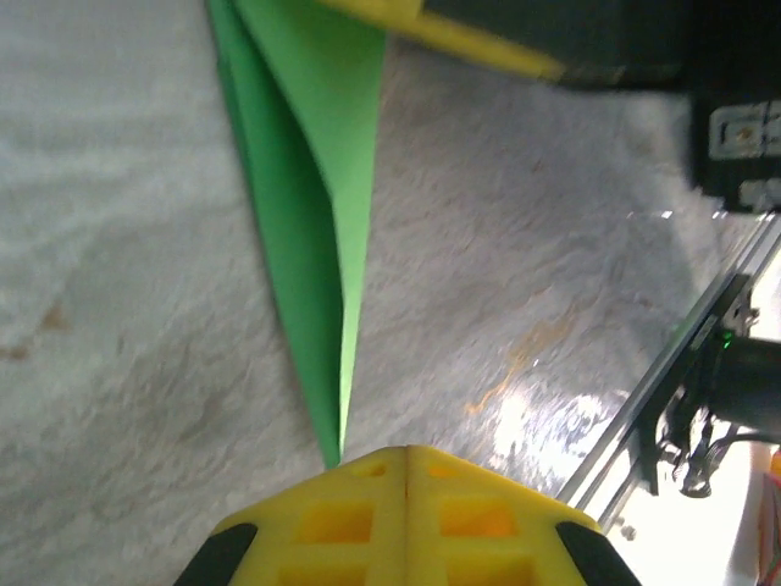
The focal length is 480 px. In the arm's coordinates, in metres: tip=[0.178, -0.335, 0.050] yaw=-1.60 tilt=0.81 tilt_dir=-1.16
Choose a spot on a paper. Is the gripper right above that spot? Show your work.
Paper: pixel (311, 183)
Spot straight below the gripper: (308, 422)
Error right in the picture: about 0.001 m
Error up in the picture: about 0.057 m
Picture right, in the arm's axes = (cos(yaw), sin(yaw)) = (cos(-1.60), sin(-1.60)) = (-0.029, -1.000)
Picture up, in the arm's axes = (-sin(yaw), cos(yaw)) = (1.000, -0.029)
Move = error right * picture right + error up * picture up = 0.001 * (-0.029, -1.000) + 0.057 * (1.000, -0.029) = (0.057, -0.003) m
Goal = tip + move = (0.178, -0.335) + (0.057, -0.003) = (0.235, -0.338) m
Length of the move = sqrt(0.057^2 + (-0.003)^2) = 0.057 m
Lined up (within 0.02 m)? 0.057 >= 0.02, so no
